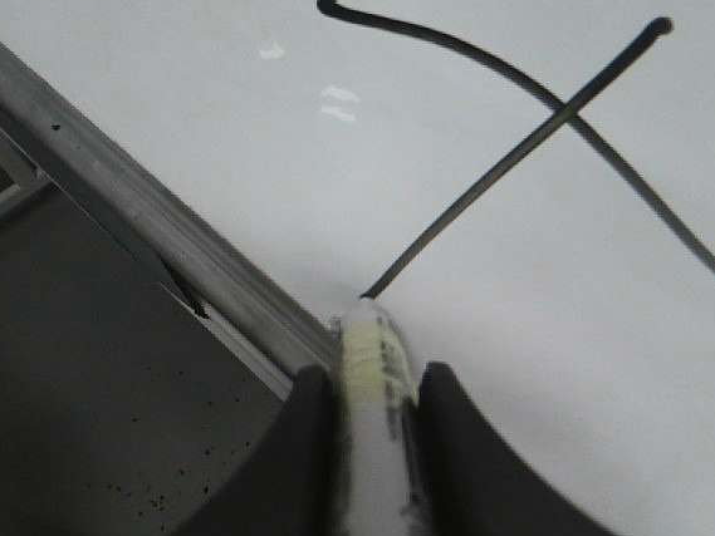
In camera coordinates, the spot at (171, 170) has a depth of 21.4 centimetres.
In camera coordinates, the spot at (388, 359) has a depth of 11.7 centimetres.
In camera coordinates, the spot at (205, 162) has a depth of 20.7 centimetres.
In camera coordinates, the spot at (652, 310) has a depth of 15.0 centimetres.
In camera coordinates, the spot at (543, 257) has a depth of 16.1 centimetres.
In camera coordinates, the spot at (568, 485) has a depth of 16.5 centimetres.
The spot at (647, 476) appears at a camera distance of 15.5 centimetres.
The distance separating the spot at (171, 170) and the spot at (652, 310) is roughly 15.7 centimetres.
